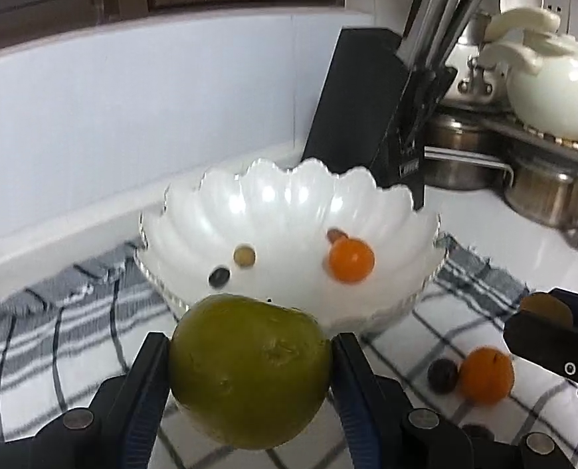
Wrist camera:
The spot at pixel (439, 393) is how far from the camera? Use millimetres.

287

The spot at pixel (72, 265) is how far from the camera? Use millimetres.

408

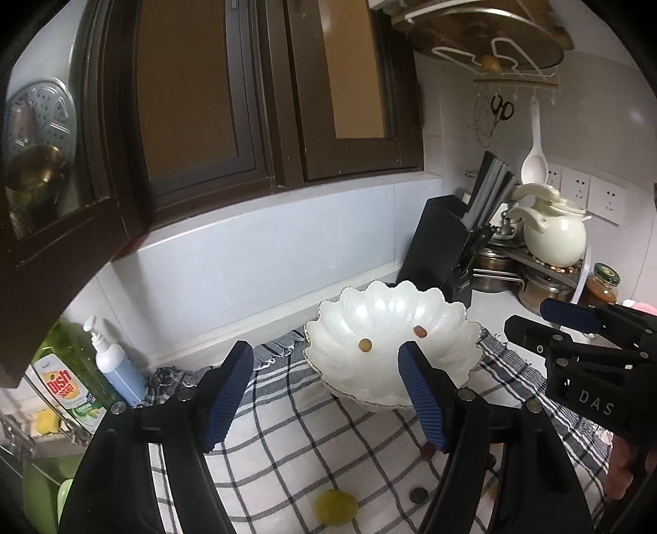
The spot at pixel (158, 98) is how far from the camera? Use millimetres.

320

The spot at pixel (541, 281) is how far from the camera? Use millimetres.

391

